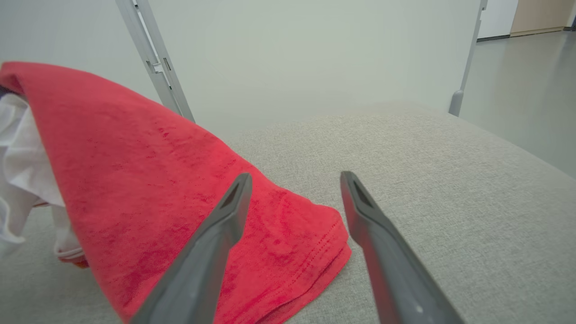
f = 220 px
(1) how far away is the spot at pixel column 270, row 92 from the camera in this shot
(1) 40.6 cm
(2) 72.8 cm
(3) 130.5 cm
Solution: 2
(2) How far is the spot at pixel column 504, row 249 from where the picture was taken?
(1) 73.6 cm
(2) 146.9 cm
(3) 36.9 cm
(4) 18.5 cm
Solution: 4
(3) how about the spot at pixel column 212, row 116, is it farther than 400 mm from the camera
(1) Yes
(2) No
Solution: 1
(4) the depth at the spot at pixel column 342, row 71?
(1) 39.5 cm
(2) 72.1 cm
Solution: 2
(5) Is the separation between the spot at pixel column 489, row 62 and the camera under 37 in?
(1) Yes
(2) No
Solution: 2
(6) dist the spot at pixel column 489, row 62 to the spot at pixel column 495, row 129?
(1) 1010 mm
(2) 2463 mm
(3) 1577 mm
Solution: 3
